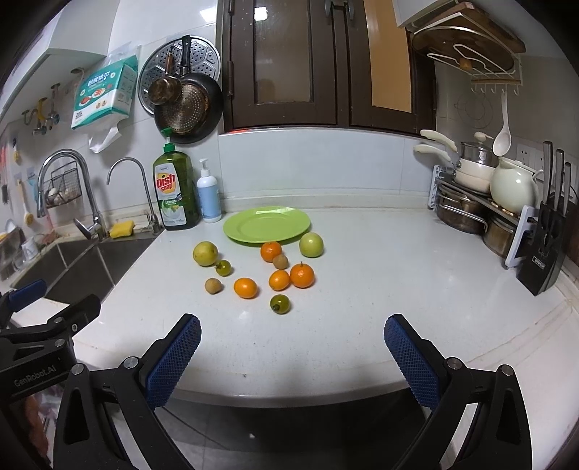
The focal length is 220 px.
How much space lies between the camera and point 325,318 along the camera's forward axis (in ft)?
1.00

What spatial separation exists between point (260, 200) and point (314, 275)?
0.37 metres

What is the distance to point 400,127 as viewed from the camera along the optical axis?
0.64 meters

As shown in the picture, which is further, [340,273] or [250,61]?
[250,61]

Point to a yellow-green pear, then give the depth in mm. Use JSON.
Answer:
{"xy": [205, 253], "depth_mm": 404}

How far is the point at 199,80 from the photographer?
17.80 inches

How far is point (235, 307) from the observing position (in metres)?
0.33

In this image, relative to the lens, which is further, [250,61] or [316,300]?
[250,61]

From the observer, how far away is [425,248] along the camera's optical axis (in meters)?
0.47

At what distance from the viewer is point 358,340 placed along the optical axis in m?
0.27

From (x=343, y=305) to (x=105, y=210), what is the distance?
92.4 cm

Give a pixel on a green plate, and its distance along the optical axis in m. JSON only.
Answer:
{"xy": [267, 224], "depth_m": 0.585}

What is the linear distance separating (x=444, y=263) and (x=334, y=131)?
1.544 feet

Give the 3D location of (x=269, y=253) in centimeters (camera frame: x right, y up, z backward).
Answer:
(-4.3, -0.9, -42.2)

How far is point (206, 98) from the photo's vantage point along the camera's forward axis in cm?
47.8

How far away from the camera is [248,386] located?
214mm

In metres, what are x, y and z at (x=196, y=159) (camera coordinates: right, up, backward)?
(-0.299, 0.277, -0.609)

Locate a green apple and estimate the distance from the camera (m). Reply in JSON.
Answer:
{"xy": [310, 245], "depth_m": 0.430}

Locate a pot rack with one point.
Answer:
(485, 201)

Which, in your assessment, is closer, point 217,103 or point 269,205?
point 217,103

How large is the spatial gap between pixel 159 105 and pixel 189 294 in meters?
0.55
